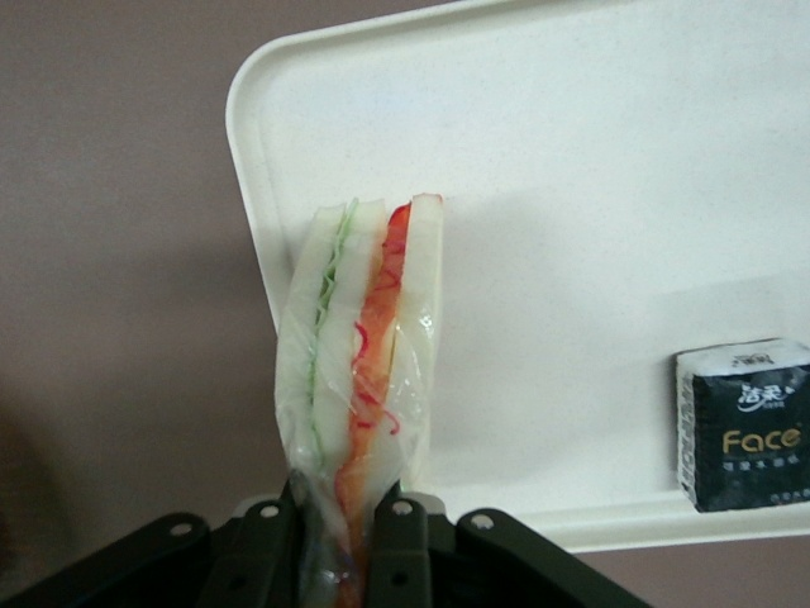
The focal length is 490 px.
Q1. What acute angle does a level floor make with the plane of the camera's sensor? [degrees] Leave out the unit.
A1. 17

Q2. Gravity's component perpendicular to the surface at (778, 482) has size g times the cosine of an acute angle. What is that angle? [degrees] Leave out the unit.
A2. 4

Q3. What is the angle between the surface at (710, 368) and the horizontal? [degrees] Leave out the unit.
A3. 89

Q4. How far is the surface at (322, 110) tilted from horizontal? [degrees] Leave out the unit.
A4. 1

